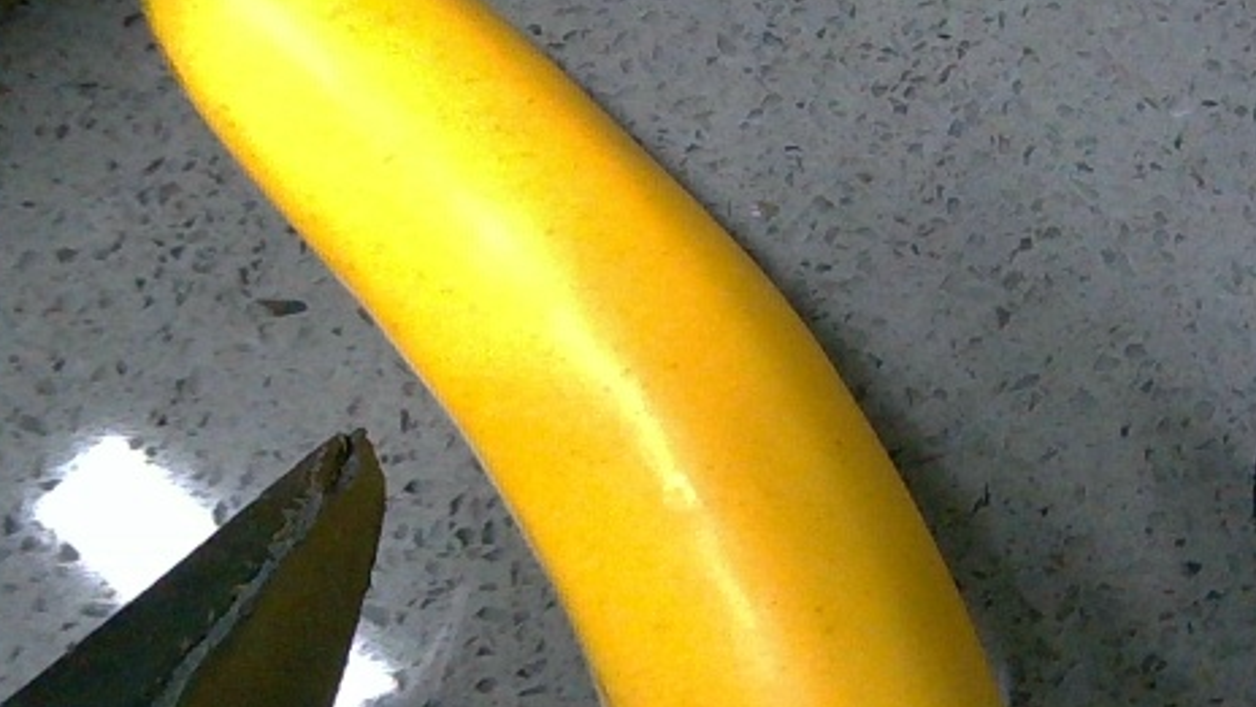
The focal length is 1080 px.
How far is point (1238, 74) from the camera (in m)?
0.167
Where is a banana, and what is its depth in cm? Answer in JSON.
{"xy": [699, 483], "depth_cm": 10.8}
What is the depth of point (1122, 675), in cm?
13.7
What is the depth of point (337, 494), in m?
0.089
